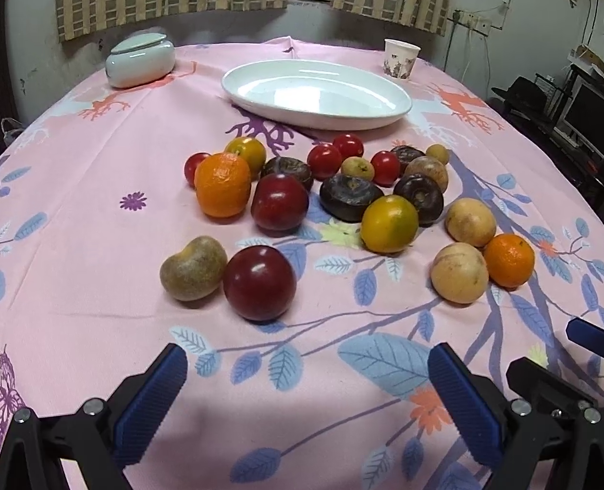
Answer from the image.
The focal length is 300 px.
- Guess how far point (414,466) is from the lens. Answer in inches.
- 4.2 inches
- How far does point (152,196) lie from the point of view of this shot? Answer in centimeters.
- 22.4 centimeters
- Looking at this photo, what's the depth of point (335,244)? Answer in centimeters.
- 20.4 centimeters
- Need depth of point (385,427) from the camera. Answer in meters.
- 0.122 meters
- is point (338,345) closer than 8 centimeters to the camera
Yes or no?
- No
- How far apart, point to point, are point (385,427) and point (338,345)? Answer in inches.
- 2.0 inches
